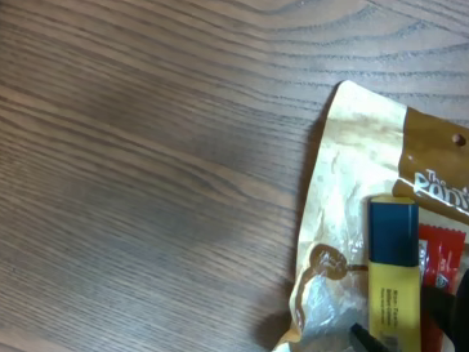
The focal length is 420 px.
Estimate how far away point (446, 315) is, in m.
0.217
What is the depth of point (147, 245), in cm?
27.9
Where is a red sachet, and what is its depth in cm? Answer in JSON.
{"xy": [440, 240], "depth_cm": 22.6}
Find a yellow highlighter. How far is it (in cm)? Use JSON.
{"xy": [393, 212], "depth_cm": 21.9}
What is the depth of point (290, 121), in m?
0.260
